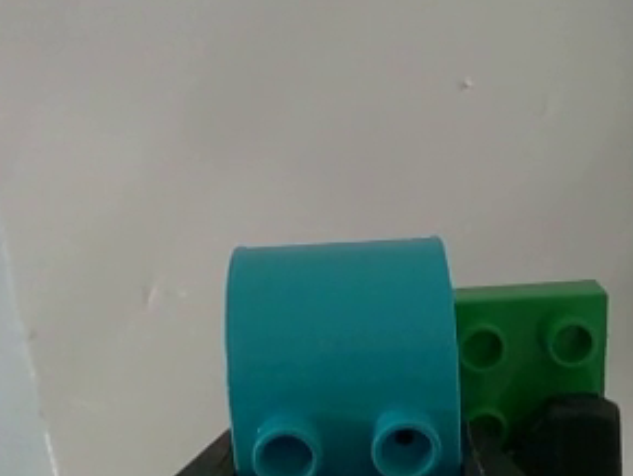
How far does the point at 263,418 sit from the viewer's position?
0.393 feet

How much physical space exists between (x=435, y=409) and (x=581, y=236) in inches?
23.77

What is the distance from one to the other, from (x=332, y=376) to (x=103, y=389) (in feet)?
2.14

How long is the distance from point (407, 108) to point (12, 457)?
45.3cm

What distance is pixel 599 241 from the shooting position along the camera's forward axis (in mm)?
690

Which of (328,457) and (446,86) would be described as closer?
(328,457)

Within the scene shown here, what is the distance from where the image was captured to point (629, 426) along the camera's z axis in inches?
28.19

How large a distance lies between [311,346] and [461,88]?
584 millimetres

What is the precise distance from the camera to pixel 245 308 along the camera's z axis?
0.407 feet

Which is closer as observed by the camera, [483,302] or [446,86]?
[483,302]

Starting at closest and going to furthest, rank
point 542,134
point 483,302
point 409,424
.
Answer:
point 409,424 → point 483,302 → point 542,134

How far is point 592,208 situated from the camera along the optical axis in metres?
0.69

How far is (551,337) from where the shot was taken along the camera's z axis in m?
0.15

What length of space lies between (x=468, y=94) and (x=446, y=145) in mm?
42

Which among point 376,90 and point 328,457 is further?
point 376,90

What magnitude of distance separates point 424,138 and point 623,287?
0.20 metres

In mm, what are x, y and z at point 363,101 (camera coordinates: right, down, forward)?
(38, -105, 686)

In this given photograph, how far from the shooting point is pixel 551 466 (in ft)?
0.47

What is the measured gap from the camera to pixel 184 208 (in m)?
0.71

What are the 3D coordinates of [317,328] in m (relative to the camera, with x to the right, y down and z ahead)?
(0.000, 0.013, 0.122)

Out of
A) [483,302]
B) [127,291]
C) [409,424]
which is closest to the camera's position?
[409,424]

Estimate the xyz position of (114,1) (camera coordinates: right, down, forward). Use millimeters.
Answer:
(-152, -178, 689)

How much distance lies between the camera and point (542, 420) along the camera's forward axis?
0.15 m
